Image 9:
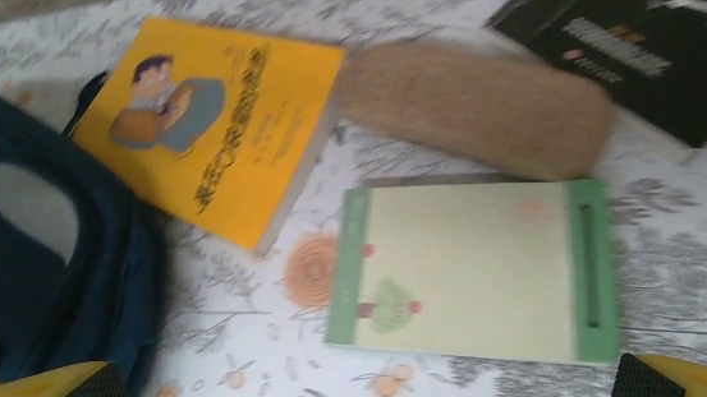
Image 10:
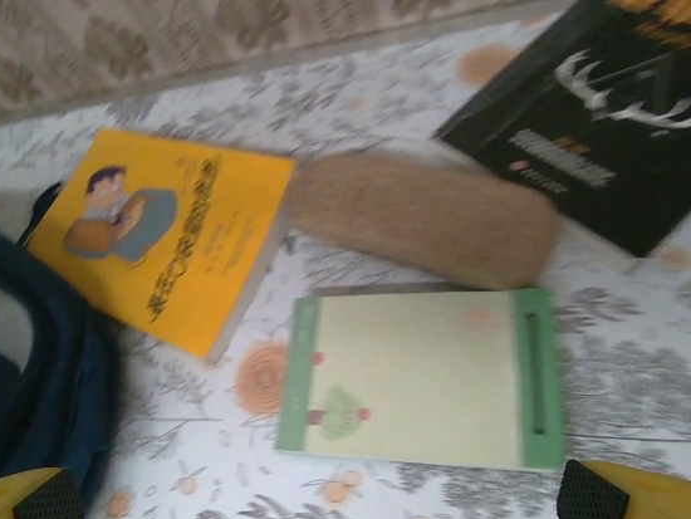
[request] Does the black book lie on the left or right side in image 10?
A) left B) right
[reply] B
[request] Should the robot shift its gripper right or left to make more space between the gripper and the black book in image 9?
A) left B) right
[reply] A
